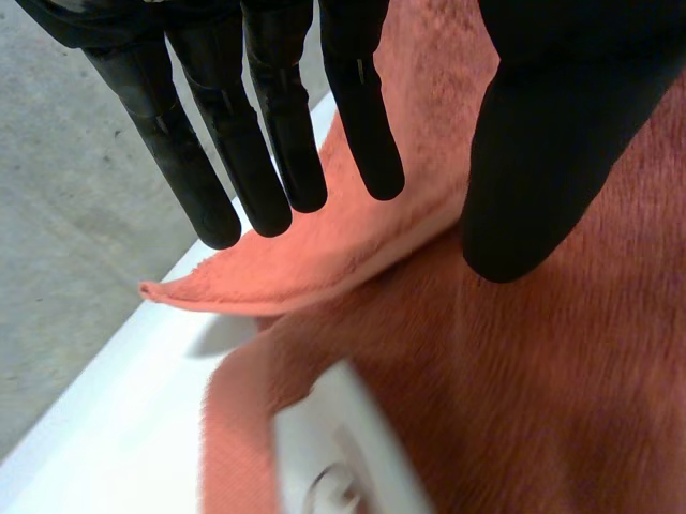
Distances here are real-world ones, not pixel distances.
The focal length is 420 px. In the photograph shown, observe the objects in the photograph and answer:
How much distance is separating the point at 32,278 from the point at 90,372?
0.412ft

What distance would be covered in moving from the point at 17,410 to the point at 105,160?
305 millimetres

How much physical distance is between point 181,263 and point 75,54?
29.4 cm

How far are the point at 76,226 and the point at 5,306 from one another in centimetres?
11.4

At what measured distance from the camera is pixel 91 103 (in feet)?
1.736

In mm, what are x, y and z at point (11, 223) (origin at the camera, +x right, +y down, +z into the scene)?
(-370, -42, 463)

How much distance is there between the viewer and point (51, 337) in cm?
47.4

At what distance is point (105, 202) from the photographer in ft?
1.730

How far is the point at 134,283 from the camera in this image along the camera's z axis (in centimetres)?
53.8

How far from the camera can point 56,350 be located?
476 millimetres

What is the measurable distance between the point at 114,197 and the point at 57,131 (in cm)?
9.7

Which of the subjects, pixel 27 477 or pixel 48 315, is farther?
pixel 48 315

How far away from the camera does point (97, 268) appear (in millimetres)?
513

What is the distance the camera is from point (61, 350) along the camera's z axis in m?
0.479

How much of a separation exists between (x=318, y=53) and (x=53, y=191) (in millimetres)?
522

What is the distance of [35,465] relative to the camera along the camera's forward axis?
35.6cm

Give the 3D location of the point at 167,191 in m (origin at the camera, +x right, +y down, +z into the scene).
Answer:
(-0.244, -0.096, 0.580)

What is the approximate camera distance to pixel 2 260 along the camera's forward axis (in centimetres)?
45.4

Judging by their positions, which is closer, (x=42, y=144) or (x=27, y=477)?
(x=27, y=477)

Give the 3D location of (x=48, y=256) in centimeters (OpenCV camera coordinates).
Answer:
(-34.1, -0.5, 48.2)
